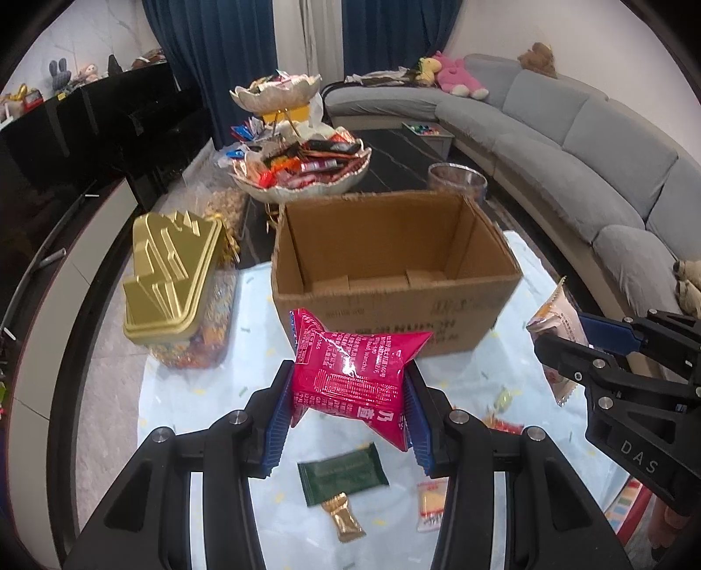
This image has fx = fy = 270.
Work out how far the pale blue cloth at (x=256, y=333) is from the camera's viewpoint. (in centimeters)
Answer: Estimated at 36.5cm.
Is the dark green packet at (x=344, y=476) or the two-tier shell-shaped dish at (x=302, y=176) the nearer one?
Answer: The closer one is the dark green packet.
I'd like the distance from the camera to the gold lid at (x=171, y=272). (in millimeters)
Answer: Around 272mm.
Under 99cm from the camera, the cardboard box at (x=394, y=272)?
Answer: Yep
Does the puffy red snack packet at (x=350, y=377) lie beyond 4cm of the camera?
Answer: Yep
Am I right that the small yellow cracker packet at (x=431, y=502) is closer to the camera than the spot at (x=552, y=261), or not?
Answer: Yep
